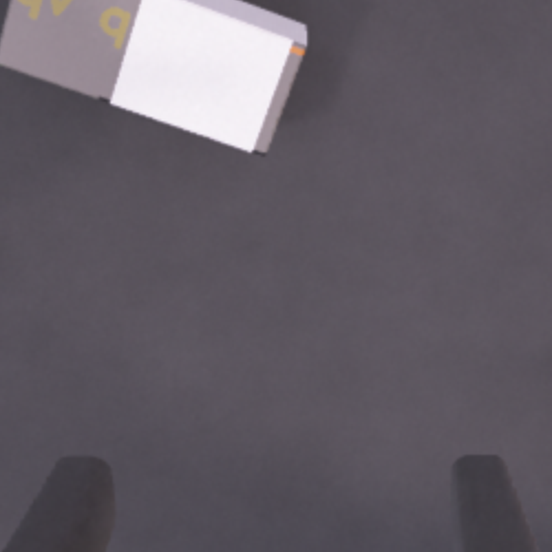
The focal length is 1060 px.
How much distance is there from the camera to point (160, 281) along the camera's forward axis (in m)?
0.382

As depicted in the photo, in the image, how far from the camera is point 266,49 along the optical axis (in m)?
0.316

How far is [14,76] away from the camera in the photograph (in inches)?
13.78

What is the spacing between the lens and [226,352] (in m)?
0.395

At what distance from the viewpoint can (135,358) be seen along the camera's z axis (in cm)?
39.7

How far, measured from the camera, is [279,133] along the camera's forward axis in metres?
0.357
